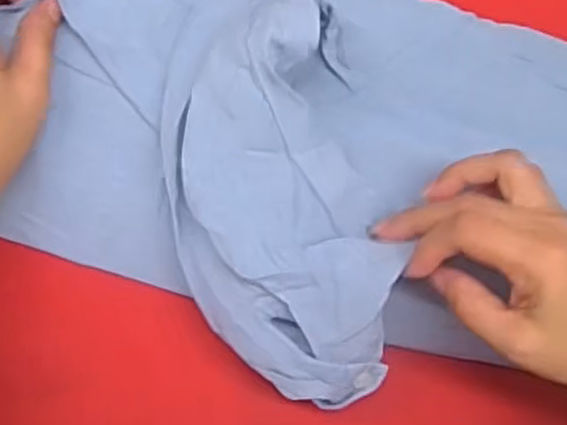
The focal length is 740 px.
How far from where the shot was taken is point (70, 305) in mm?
409

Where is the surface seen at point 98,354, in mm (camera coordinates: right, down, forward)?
(-103, 79, 416)

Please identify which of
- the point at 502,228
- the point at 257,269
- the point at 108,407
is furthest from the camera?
the point at 108,407

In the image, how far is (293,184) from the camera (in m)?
0.373

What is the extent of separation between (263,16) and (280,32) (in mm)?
16

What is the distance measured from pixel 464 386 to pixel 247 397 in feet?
0.431

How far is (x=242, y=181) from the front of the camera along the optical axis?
0.371 meters

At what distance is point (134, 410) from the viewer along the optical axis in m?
0.425

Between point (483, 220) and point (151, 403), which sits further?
point (151, 403)

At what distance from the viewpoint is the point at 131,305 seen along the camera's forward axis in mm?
420

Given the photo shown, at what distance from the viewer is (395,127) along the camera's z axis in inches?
16.12

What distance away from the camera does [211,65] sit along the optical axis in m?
0.371

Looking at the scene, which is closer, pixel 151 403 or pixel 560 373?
pixel 560 373

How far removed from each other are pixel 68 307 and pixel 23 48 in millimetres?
139

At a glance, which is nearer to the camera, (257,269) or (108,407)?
(257,269)

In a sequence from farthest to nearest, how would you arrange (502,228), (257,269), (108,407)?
(108,407) → (257,269) → (502,228)

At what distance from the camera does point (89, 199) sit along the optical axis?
0.410 meters

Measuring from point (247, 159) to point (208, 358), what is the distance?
0.437ft

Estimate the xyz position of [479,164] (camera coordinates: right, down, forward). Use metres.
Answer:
(0.097, -0.024, 0.363)

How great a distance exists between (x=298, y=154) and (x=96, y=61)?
12.1cm

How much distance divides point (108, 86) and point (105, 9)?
40mm

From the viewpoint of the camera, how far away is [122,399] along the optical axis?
422 mm

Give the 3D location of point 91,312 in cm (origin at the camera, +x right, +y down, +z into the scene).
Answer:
(-10.6, 5.5, 41.3)
